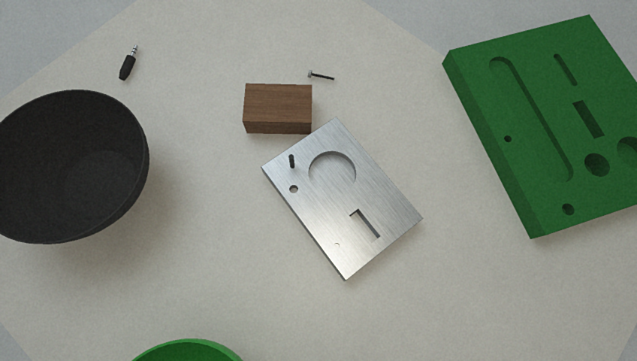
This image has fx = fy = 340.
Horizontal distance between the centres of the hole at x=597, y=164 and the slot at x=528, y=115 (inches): 2.6 inches
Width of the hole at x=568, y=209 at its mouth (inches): 0.4 inches
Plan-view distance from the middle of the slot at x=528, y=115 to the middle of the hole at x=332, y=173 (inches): 7.0 inches
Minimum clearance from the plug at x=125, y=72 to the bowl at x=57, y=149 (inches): 2.2 inches
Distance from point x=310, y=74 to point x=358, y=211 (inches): 5.4 inches
